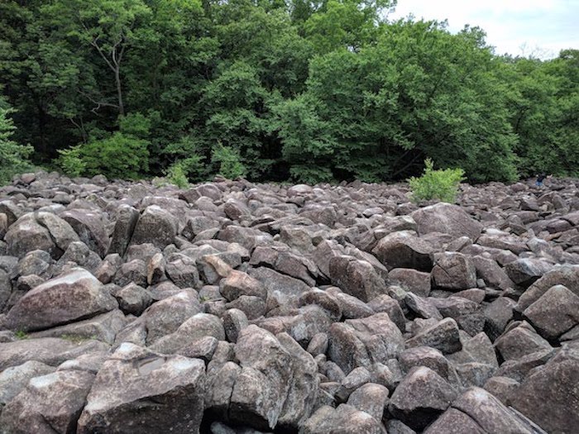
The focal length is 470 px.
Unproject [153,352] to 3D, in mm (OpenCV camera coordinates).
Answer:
(-831, 828, 2854)

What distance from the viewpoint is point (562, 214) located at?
892cm

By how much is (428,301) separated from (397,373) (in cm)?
138

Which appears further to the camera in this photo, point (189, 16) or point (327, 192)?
point (189, 16)

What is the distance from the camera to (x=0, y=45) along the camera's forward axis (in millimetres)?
21891

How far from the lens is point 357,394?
2.96 metres

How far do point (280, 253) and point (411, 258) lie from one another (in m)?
1.48

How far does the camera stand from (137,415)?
241 cm

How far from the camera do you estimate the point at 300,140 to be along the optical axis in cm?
1995

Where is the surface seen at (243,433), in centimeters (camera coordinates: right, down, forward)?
(-26, 124, 267)

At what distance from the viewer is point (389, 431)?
2.77 meters

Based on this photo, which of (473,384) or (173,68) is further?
(173,68)

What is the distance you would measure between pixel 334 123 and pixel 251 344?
18111 millimetres

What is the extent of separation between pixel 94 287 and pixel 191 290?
80 centimetres

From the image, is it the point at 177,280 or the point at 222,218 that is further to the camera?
the point at 222,218

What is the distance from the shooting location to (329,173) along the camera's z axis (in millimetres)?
20688

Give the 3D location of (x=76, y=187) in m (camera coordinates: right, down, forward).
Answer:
(-4.96, -0.69, 10.88)

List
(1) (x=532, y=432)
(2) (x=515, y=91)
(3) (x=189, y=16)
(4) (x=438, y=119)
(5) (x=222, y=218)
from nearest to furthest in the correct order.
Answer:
1. (1) (x=532, y=432)
2. (5) (x=222, y=218)
3. (4) (x=438, y=119)
4. (3) (x=189, y=16)
5. (2) (x=515, y=91)

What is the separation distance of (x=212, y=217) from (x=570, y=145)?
30.6 metres

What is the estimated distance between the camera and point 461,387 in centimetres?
322

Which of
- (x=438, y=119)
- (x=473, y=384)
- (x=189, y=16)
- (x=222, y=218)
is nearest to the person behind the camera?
(x=473, y=384)

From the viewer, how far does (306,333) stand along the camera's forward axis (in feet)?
11.9

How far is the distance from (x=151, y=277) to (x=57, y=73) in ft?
71.0
